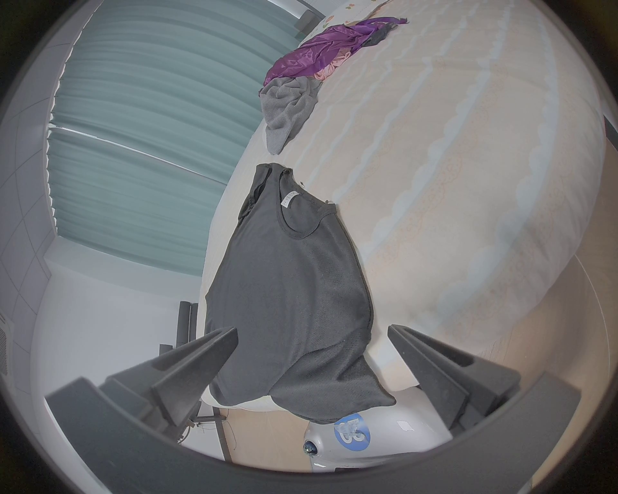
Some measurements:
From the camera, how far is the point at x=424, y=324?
Measured from the camera, the point at x=424, y=324 is 0.093 m away.
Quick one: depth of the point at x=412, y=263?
Measured from the camera, the point at x=412, y=263 is 0.111 m away.
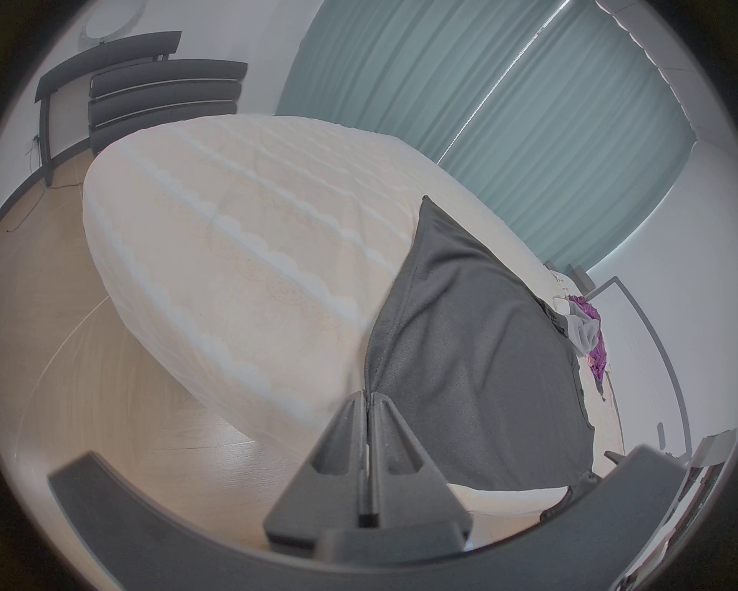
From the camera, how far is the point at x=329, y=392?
Measured from the camera, the point at x=329, y=392 is 0.114 m away.
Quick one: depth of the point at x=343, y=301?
Measured from the camera, the point at x=343, y=301 is 0.150 m away.
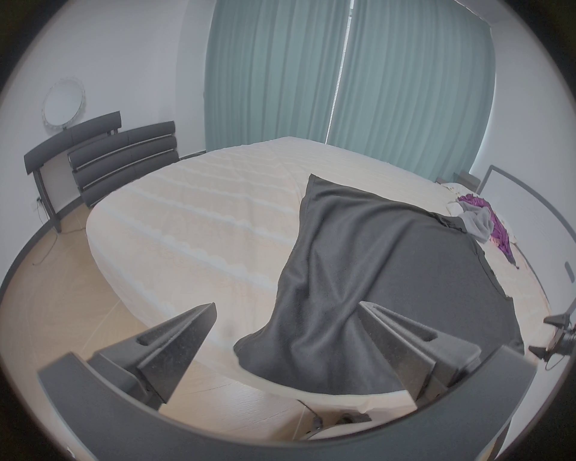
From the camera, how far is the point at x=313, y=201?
Measured from the camera, the point at x=313, y=201 is 0.304 m away.
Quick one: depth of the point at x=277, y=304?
Measured from the camera, the point at x=277, y=304 is 0.147 m away.
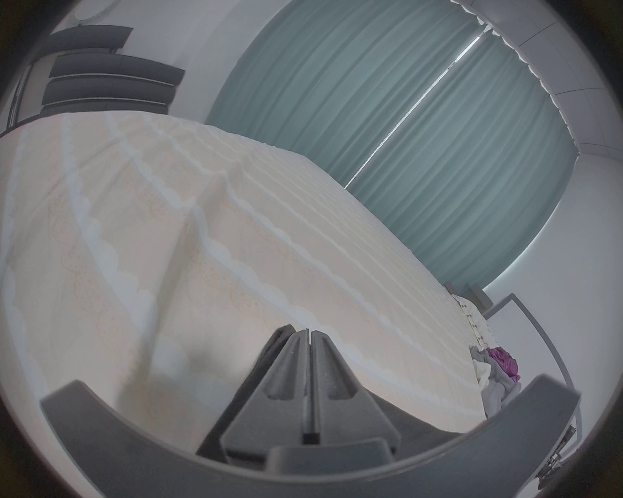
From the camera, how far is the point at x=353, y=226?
Measured from the camera, the point at x=353, y=226 is 0.445 m away.
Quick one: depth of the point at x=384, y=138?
Measured from the camera, the point at x=384, y=138 is 1.042 m away.
